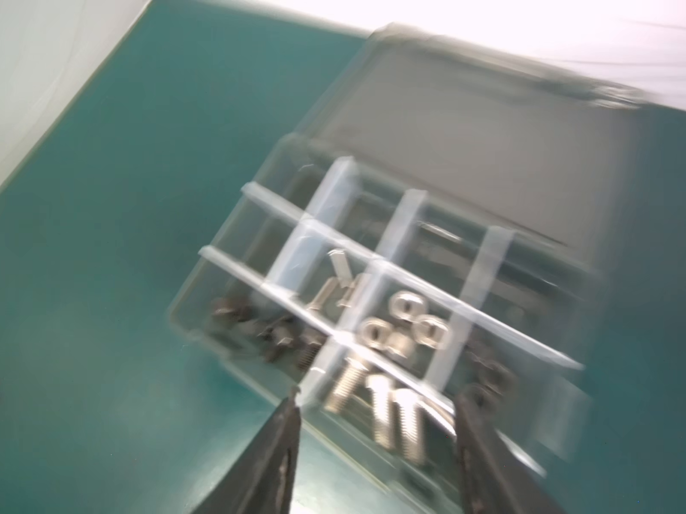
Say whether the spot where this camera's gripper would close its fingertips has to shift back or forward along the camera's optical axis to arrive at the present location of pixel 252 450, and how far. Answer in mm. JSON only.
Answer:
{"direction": "back", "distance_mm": 23}

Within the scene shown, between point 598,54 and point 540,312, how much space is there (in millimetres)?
265

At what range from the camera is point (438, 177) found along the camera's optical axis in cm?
29.7

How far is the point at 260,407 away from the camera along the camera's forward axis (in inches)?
11.06

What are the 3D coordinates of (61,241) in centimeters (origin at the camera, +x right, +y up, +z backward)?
(-34.6, 1.9, -40.1)

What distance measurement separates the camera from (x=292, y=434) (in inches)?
3.60

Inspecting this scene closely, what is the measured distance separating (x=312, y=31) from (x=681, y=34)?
0.412m

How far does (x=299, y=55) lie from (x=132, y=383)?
0.421m

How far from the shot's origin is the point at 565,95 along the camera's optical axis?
290mm

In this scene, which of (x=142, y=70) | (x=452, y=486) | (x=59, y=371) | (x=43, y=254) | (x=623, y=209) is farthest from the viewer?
(x=142, y=70)

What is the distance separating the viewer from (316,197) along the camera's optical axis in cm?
26.3

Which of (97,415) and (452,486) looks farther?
(97,415)

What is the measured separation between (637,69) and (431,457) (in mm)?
404

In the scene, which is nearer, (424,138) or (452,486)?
(452,486)

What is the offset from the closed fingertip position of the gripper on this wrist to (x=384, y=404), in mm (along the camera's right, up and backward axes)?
(25, -62, -137)

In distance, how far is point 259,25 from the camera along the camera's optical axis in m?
0.441

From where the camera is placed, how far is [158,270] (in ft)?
1.160

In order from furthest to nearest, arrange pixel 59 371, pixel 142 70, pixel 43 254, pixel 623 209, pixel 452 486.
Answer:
pixel 142 70 > pixel 43 254 > pixel 59 371 > pixel 623 209 > pixel 452 486

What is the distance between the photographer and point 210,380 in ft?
0.986

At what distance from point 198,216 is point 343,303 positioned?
8.33 inches

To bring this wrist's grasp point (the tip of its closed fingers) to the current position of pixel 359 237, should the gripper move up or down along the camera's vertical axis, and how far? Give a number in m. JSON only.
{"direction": "up", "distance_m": 0.067}

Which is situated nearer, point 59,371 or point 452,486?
point 452,486

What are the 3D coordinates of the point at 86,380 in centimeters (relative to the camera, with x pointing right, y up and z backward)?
(-26.3, -11.9, -33.5)

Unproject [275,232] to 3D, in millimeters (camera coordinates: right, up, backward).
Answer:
(-72, 26, -329)

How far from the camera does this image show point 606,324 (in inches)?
8.85

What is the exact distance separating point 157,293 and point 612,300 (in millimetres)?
452

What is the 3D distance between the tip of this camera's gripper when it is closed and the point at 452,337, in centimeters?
15.3
